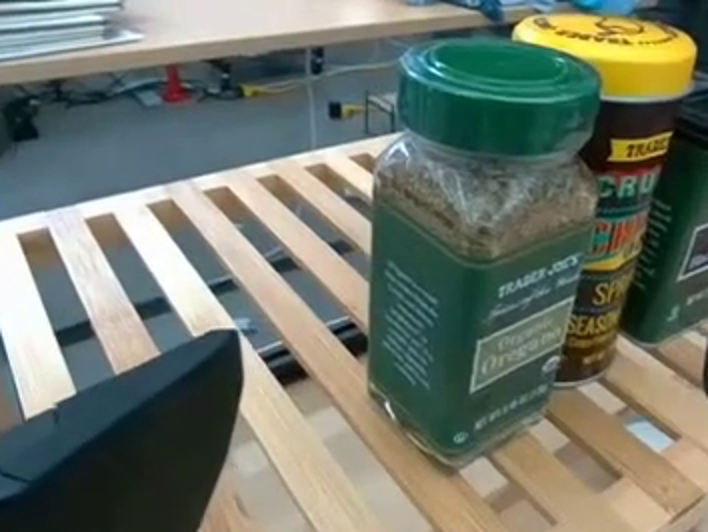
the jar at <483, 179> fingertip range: 1.8 in
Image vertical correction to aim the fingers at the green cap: Up
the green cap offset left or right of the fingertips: Right: 0.4 in
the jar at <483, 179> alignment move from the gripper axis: Right: 0.3 in; up: 0.9 in
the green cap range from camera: 5.0 in
